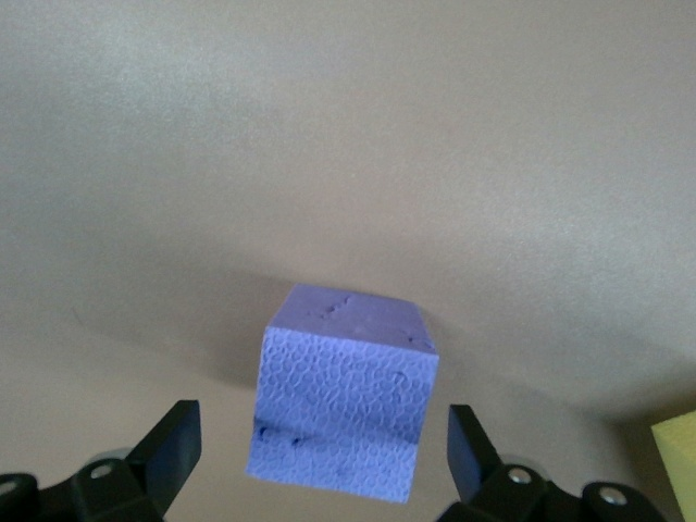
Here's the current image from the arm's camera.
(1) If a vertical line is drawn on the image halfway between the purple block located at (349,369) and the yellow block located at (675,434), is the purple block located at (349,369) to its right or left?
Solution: left
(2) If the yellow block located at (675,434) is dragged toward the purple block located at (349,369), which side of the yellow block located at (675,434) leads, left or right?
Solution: left
